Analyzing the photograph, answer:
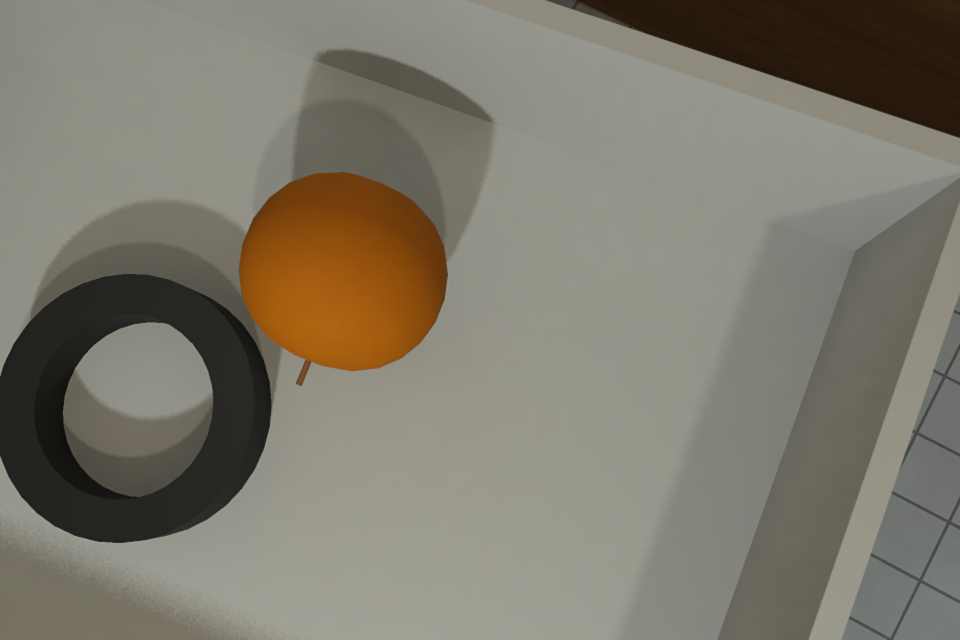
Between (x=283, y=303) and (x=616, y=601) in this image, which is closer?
(x=283, y=303)

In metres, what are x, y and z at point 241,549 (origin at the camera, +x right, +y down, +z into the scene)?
(-0.101, 0.097, 0.416)

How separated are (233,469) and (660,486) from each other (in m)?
0.175

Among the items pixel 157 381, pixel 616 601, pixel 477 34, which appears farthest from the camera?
pixel 157 381

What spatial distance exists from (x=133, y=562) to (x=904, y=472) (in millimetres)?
324

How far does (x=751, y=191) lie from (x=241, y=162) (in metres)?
0.221

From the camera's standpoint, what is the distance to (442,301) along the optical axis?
1.258ft

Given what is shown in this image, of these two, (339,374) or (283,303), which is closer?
(283,303)

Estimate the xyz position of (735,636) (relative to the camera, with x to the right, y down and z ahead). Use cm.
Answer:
(9.6, 11.9, 36.8)

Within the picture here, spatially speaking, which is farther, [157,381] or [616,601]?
[157,381]

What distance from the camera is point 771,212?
0.406 m

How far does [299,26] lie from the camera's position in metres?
0.405

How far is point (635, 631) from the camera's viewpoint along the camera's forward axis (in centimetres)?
39.8

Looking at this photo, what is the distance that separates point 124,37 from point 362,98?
11.6 centimetres

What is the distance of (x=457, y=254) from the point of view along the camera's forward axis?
0.426 m

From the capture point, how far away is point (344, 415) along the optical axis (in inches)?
16.53

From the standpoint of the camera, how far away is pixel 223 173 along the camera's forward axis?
1.442 feet

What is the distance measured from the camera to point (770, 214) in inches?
16.10

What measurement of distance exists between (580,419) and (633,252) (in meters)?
0.075

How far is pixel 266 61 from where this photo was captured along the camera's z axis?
0.445 metres

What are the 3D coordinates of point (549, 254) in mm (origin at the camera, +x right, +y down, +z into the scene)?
(30, -28, 423)

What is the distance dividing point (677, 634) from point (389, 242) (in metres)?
0.196

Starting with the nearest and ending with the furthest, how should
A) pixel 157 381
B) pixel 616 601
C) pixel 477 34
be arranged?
1. pixel 477 34
2. pixel 616 601
3. pixel 157 381
